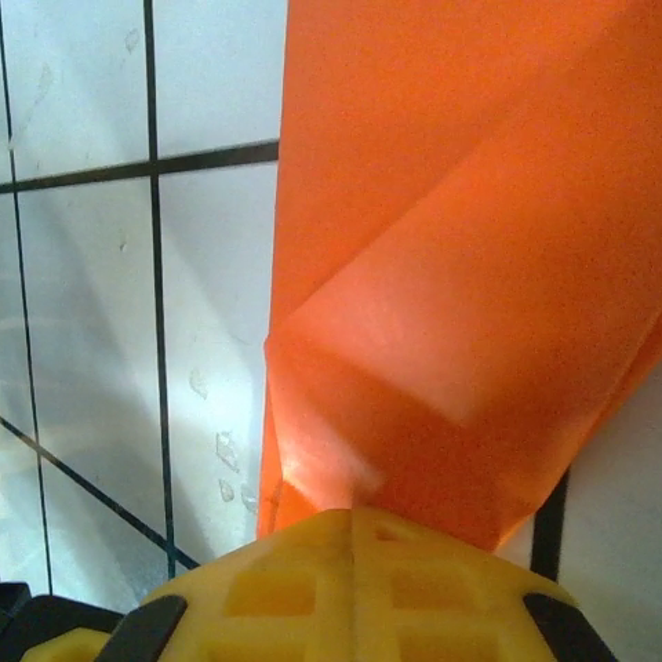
| TCP lateral offset to the orange paper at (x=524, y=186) | Right by 0.8 inches. |
| Up/down to aim the gripper at the orange paper (camera frame) | Up. |
